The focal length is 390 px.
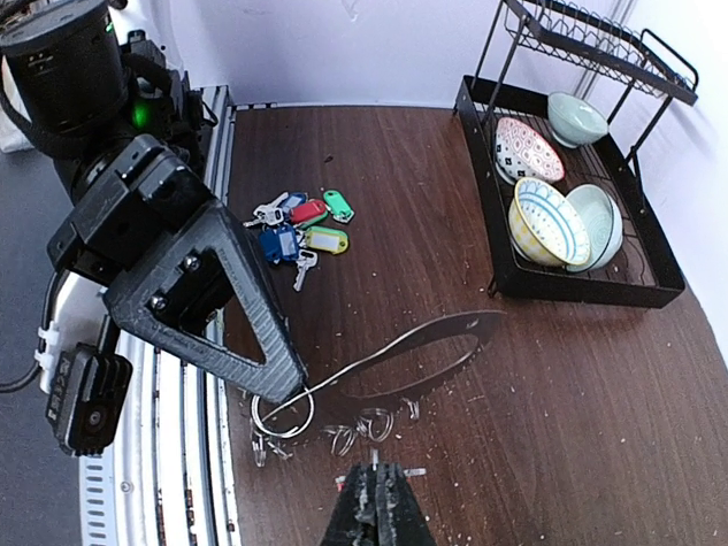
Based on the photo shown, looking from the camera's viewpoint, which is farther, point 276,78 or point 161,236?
point 276,78

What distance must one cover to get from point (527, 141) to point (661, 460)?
458 mm

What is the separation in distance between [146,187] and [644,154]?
78.0 cm

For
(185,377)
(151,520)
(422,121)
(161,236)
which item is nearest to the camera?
(161,236)

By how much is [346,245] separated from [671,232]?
570 millimetres

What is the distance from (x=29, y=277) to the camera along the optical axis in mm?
361

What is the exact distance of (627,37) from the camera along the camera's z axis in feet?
1.520

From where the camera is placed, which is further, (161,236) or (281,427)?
(281,427)

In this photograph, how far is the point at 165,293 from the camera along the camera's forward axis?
138 mm

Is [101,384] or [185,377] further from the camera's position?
[185,377]

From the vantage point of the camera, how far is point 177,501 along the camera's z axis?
0.910 feet

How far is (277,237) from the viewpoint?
431 mm

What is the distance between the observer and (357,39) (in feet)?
1.888

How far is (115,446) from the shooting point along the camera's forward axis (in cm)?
29.0

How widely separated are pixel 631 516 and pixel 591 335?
228mm

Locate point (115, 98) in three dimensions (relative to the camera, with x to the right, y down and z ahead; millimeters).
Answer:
(-123, -85, 152)

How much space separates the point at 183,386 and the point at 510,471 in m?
0.326

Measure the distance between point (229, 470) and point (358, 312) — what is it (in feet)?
0.668

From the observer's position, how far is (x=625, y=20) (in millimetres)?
534

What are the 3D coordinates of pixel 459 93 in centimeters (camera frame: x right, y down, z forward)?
(16.1, -30.4, 60.1)

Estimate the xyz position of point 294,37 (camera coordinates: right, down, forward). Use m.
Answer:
(-0.115, -0.386, 0.555)

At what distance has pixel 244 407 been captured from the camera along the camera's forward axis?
13.22 inches

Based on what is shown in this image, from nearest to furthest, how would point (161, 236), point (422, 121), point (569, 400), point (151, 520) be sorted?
point (161, 236), point (151, 520), point (569, 400), point (422, 121)
